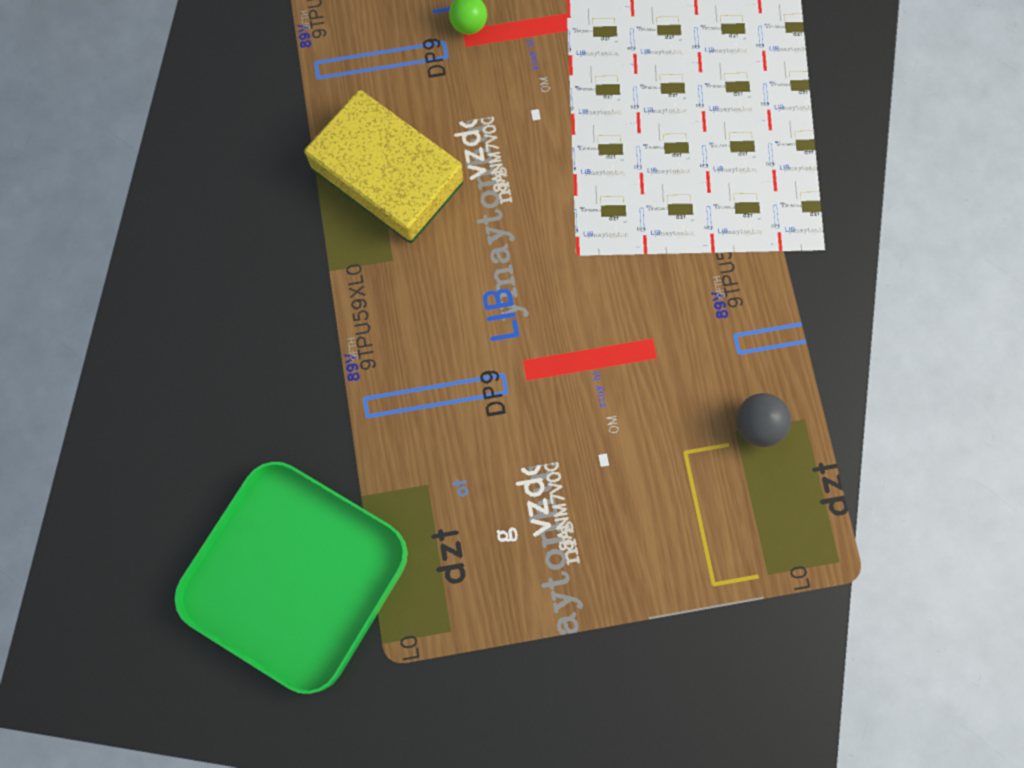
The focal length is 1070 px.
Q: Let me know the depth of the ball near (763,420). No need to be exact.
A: 831 mm
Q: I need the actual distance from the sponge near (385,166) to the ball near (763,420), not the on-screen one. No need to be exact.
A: 369 mm
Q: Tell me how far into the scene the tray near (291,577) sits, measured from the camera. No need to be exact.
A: 843 mm
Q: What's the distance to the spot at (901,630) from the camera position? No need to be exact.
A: 1544 mm
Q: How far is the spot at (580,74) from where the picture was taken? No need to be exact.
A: 948 mm
